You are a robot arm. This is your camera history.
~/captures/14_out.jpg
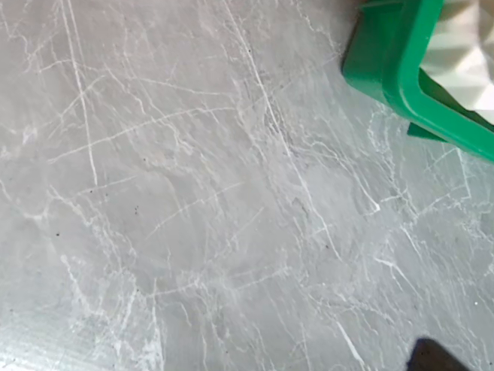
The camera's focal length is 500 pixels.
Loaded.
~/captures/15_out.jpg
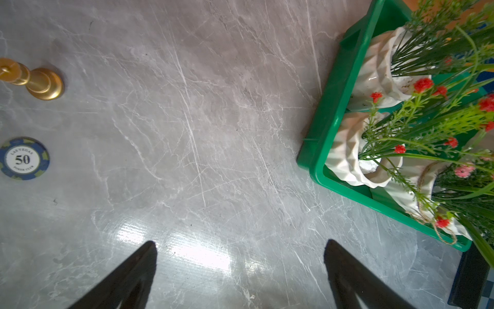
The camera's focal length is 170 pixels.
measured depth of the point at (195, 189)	230mm
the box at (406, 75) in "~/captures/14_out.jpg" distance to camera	235mm
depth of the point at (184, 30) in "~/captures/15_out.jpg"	212mm
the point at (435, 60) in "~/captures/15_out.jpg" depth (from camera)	177mm
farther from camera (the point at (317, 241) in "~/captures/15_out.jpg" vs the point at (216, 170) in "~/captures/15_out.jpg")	the point at (317, 241) in "~/captures/15_out.jpg"
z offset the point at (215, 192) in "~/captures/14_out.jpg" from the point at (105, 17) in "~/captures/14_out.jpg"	44mm
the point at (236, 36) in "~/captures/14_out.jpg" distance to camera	262mm
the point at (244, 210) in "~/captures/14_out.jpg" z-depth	284mm
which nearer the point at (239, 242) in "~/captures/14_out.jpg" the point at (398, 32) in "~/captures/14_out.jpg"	the point at (398, 32) in "~/captures/14_out.jpg"
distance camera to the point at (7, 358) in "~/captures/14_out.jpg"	243mm
